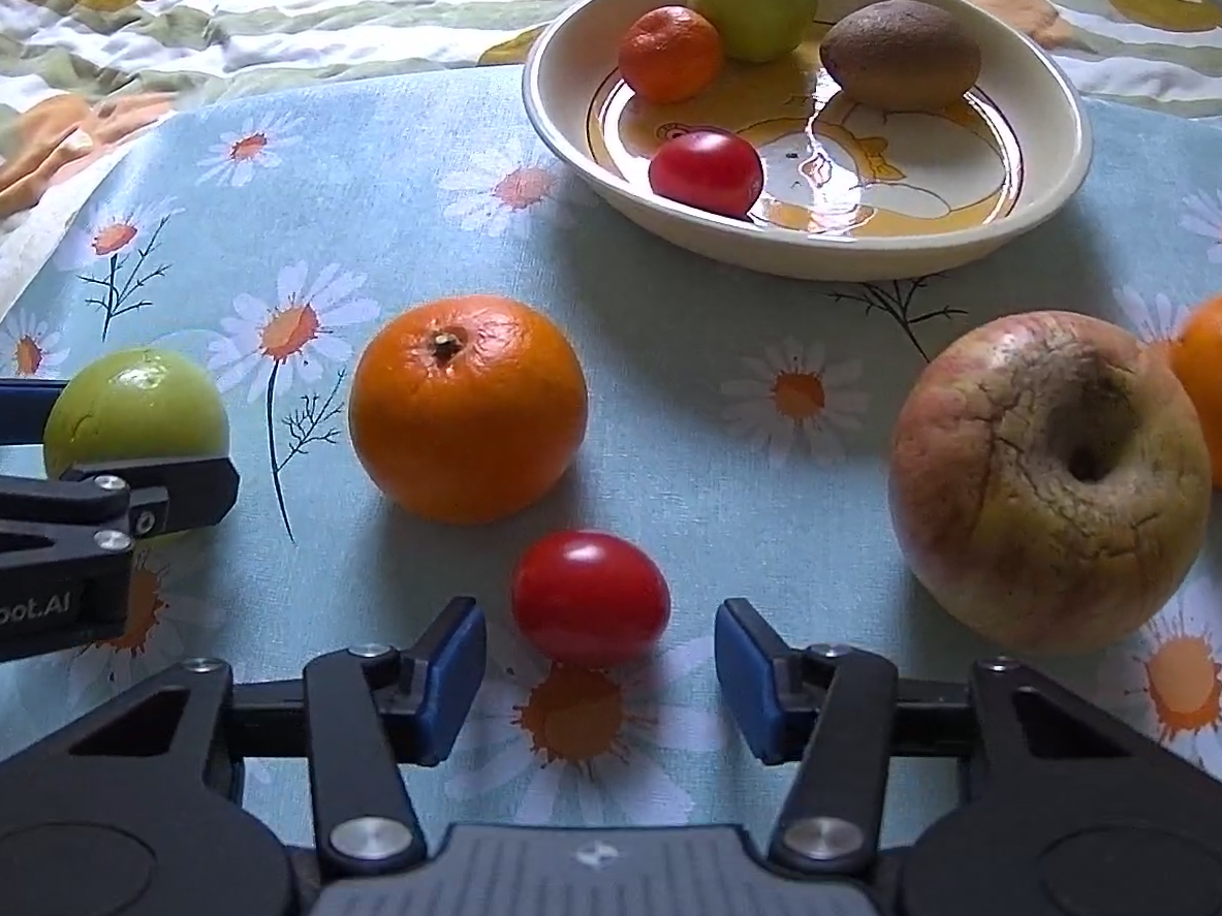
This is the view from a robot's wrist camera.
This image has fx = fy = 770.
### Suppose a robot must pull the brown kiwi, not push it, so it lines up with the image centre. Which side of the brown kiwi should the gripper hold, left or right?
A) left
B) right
A

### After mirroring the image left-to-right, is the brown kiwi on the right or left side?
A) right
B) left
B

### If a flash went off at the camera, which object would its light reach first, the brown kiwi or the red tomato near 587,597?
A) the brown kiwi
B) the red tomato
B

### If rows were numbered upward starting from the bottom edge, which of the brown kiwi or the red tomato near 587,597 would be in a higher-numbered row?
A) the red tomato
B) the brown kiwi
B

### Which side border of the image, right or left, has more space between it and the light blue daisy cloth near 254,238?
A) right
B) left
A

